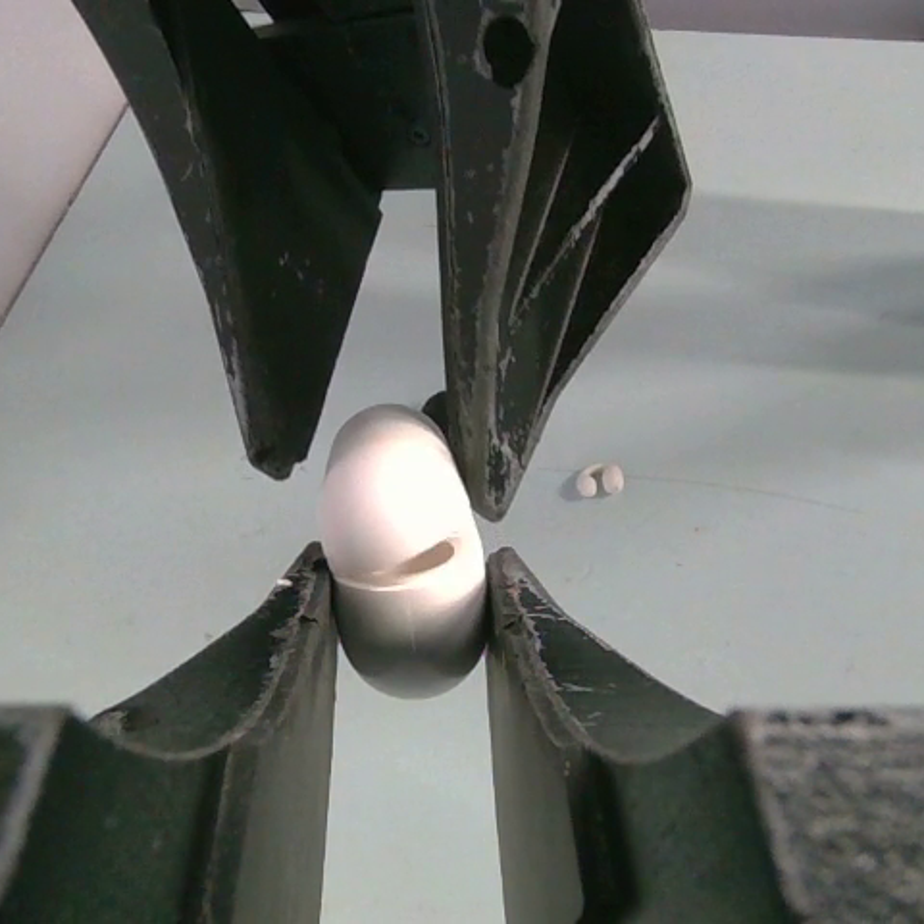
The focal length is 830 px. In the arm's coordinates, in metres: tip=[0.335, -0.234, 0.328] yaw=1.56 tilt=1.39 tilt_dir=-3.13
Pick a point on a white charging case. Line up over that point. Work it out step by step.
White charging case: pixel (397, 549)
Spot straight below the gripper: (420, 569)
Error right in the image ≈ 0.001 m
Error up in the image ≈ -0.008 m, ignoring height (the point only appears above the landing spot because of the viewpoint)
Image right, in the arm's axes = (cos(yaw), sin(yaw)) = (cos(1.56), sin(1.56)) = (0.011, 1.000)
Image up, in the arm's axes = (-sin(yaw), cos(yaw)) = (-1.000, 0.011)
Move = error right · image right + error up · image up = 0.001 · (0.011, 1.000) + (-0.008) · (-1.000, 0.011) = (0.008, 0.001) m
Target = tip + move = (0.335, -0.234) + (0.008, 0.001) = (0.343, -0.233) m
Length of the move = √(0.008² + 0.001²) = 0.008 m
Lined up already (within 0.02 m)? 0.008 < 0.02, so yes
